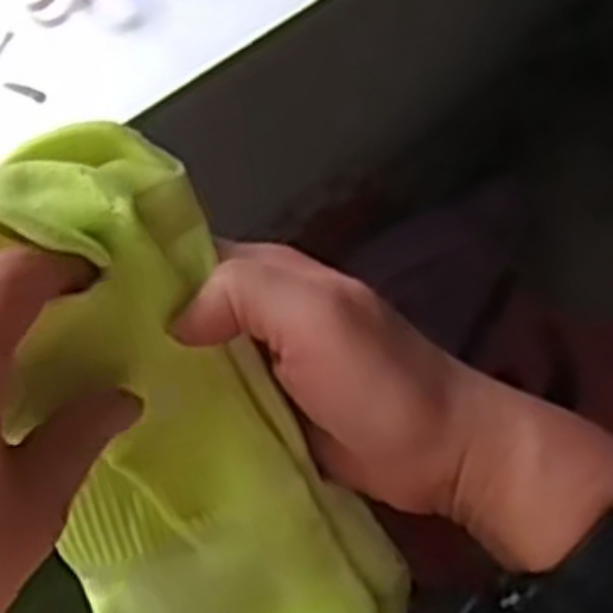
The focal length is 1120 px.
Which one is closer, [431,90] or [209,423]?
[209,423]

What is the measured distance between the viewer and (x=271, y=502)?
37.9 cm

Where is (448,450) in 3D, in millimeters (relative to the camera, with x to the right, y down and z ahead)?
(42, 43, 347)

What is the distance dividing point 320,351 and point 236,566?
0.299 ft

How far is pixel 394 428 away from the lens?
34.3cm

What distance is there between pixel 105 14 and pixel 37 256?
276 millimetres

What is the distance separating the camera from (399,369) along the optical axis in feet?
1.113

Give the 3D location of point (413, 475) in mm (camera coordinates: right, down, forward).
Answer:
(33, 52, 355)

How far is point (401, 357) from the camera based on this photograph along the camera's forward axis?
0.342 metres

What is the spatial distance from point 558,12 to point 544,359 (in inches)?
20.38

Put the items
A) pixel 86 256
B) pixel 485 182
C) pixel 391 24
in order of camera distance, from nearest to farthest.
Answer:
pixel 86 256 < pixel 391 24 < pixel 485 182

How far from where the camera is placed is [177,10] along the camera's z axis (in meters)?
0.565

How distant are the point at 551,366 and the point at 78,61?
0.909 m

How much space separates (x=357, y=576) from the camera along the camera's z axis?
0.388 m

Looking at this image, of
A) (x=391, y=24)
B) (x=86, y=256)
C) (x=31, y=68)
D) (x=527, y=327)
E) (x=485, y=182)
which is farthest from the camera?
(x=527, y=327)

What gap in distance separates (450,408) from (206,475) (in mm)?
87

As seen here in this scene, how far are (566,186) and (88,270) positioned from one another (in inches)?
29.17

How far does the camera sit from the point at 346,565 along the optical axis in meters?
0.387

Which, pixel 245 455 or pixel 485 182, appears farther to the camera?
pixel 485 182

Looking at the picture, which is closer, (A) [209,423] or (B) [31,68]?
(A) [209,423]

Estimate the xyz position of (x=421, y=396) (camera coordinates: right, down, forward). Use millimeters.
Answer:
(34, 27, 341)

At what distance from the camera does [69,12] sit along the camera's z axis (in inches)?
21.98

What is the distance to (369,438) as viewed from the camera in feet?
1.136
